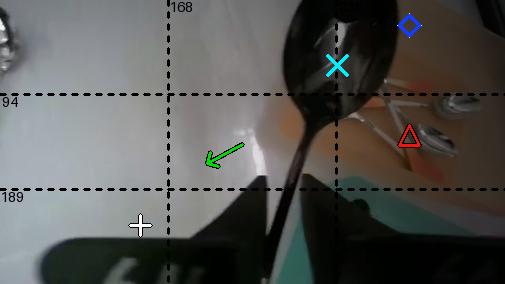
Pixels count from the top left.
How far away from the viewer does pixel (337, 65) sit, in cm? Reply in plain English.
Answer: Somewhere near 9.5 cm.
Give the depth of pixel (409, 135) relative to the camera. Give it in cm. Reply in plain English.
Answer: Pixel (409, 135) sits about 30.7 cm away.
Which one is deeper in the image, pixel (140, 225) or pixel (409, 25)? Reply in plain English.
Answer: pixel (409, 25)
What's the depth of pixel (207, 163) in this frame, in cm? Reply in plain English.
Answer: Looks like 25.4 cm.
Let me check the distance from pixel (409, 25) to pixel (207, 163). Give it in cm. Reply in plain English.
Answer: Close to 32.0 cm.
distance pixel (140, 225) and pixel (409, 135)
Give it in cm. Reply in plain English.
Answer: Just about 30.9 cm.
